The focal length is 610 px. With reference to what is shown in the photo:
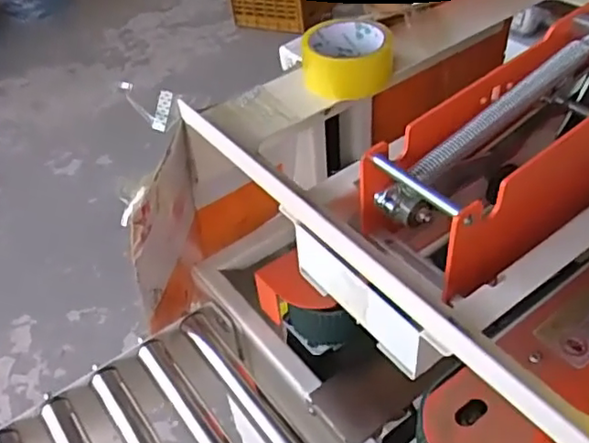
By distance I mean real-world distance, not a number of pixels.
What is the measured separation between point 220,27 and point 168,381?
7.537 ft

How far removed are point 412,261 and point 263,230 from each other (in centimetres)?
31.3

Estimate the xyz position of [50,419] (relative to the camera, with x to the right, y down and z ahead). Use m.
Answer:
(-0.244, 0.198, 0.612)

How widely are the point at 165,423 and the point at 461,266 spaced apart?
0.353 m

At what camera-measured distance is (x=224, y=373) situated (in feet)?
2.150

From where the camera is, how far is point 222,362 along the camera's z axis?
0.669 m

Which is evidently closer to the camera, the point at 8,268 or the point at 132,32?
the point at 8,268

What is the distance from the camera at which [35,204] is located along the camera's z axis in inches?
78.89

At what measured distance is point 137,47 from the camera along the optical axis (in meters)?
2.617

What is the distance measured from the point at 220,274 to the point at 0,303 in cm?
148.5

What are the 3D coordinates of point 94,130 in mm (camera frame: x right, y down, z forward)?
(-703, -320, 2148)

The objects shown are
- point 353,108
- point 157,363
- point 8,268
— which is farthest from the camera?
point 8,268

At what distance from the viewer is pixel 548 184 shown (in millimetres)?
474

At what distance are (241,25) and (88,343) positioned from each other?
1.680 metres

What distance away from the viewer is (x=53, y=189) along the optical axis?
6.624ft

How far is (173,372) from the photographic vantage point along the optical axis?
2.166 feet

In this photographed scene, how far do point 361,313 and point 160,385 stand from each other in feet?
0.899

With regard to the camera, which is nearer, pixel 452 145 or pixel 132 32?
pixel 452 145

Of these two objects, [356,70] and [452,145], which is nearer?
[452,145]

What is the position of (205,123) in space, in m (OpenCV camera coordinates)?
(-0.087, -0.096, 0.596)

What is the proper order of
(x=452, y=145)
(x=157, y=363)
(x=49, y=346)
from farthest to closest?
(x=49, y=346) → (x=157, y=363) → (x=452, y=145)

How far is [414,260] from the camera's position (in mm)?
522

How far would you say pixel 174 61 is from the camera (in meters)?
2.580
